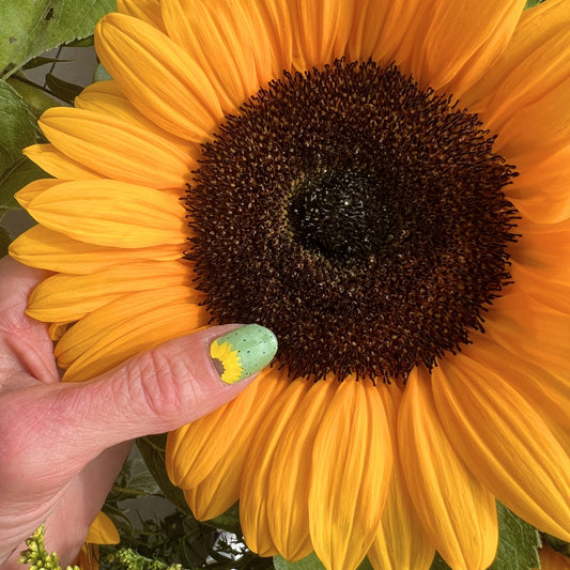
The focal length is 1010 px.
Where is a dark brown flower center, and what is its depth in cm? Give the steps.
Position in the image: (351, 220)
Endpoints: (200, 169), (508, 275)
Apparent span = √((508 - 200)² + (275 - 169)²) = 326 px
True span ≈ 8.9 cm
Depth = focal length · true span / apparent span = 1010 · 8.9 / 326 = 27.6 cm
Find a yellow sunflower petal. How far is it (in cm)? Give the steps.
Position in the image: (263, 473)
Endpoints: (263, 554), (291, 383)
Apparent span = √((291 - 263)² + (554 - 383)²) = 173 px
True span ≈ 4.6 cm
Depth = focal length · true span / apparent span = 1010 · 4.6 / 173 = 26.9 cm
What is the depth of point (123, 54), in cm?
26.1
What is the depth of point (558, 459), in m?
0.243
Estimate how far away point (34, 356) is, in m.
0.278
